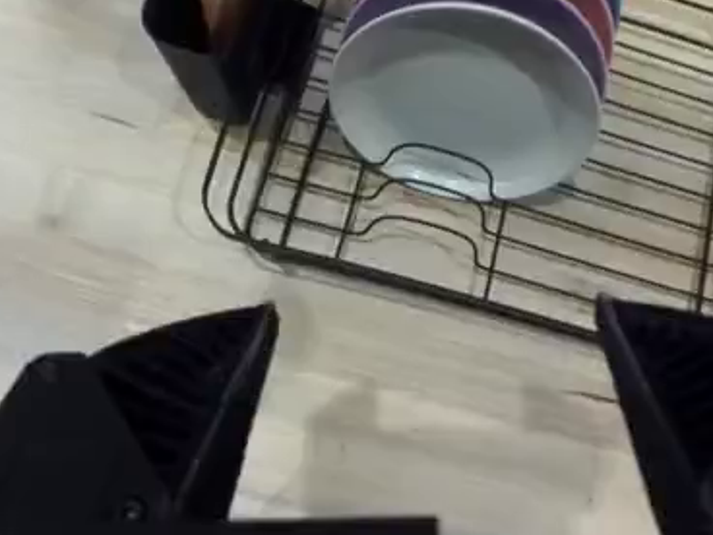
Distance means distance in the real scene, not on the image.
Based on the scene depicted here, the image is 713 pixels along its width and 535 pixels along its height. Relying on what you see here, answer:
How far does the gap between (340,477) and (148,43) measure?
0.345m

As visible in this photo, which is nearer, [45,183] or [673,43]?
[45,183]

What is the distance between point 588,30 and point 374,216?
199 millimetres

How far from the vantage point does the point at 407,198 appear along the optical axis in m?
0.526

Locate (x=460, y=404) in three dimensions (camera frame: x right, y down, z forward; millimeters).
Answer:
(73, 96, 495)

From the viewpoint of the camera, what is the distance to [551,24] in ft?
1.275

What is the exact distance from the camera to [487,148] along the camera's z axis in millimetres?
491

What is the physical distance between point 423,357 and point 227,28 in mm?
254

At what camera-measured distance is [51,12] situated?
1.783 feet

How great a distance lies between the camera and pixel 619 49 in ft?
1.858

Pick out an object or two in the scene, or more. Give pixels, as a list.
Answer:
- black wire dish rack (651, 208)

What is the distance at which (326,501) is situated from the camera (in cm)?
47.6

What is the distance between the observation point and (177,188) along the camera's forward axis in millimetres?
518

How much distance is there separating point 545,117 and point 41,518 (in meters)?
0.402

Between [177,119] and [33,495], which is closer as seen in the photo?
[33,495]

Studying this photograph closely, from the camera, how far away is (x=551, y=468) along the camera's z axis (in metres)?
0.489

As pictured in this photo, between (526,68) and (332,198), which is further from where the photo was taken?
(332,198)

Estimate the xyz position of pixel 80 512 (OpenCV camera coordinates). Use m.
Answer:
(-0.043, 0.039, 0.118)
